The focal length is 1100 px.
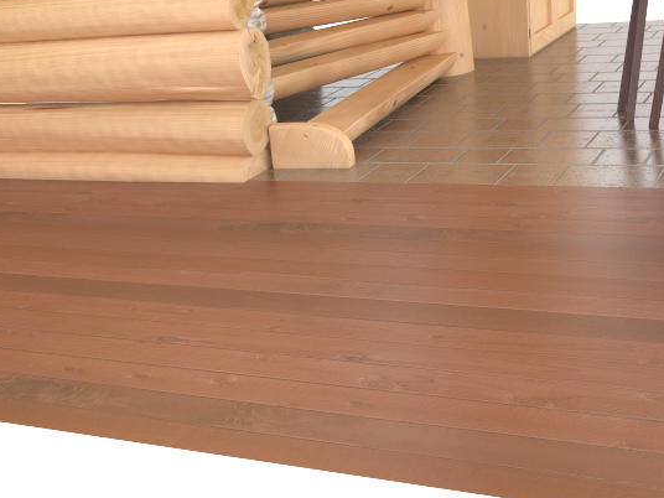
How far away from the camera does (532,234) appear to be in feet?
16.7

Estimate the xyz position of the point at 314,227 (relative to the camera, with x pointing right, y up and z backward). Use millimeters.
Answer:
(-92, 108, -5537)

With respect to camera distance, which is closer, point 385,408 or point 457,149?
point 385,408

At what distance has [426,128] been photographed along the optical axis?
748cm

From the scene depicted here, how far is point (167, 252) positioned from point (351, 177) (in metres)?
1.45

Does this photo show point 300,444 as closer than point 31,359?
Yes

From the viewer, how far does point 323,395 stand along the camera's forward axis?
12.1ft

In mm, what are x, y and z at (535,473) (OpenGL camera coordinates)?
(568, -628, -3077)

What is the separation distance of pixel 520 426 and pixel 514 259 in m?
1.54

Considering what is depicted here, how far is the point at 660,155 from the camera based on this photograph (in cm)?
621

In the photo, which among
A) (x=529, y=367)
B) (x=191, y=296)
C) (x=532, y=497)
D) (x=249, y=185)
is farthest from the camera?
(x=249, y=185)

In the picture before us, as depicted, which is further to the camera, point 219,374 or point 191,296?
point 191,296

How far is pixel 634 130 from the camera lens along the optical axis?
22.4 feet

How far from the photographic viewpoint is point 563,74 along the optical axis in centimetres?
885

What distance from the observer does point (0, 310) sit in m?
4.80

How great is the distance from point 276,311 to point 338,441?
1181 mm

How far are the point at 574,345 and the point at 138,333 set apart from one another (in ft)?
5.57

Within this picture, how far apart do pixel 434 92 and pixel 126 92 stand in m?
2.86

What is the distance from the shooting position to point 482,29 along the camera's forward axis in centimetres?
998

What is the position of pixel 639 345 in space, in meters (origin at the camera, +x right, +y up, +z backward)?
(1.06, -0.33, -3.83)

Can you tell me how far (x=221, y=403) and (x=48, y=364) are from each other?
85 centimetres

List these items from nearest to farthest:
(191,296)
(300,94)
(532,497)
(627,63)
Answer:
(532,497)
(191,296)
(627,63)
(300,94)

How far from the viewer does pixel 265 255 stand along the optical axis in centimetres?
517
